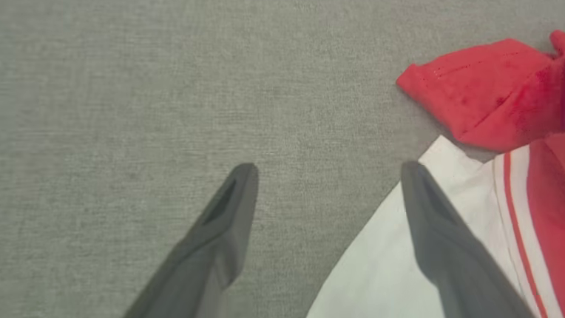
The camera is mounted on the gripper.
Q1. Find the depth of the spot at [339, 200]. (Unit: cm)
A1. 18.7

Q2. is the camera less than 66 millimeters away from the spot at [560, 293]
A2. No

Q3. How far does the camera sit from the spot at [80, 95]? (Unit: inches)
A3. 8.2

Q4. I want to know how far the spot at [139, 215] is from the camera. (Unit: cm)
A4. 18.2

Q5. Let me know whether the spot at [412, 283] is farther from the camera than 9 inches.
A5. No

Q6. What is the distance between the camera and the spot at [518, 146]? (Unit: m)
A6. 0.192

